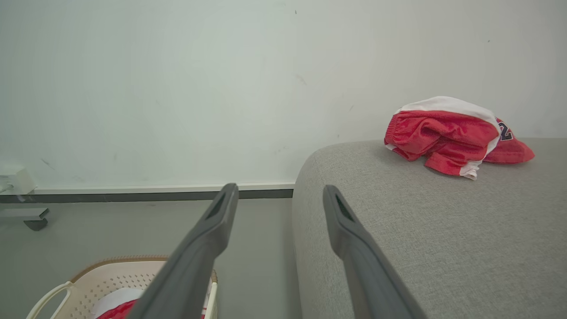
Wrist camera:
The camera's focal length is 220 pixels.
Say which is nearer to the lens: the surface at (308, 204) or the surface at (163, 301).
(A) the surface at (163, 301) (B) the surface at (308, 204)
Answer: A
What is the depth value of the surface at (114, 171)?
(A) 52 cm (B) 35 cm (C) 77 cm (D) 24 cm
Answer: C
Camera distance of the surface at (74, 173)?
(A) 153 cm (B) 77 cm
Answer: B
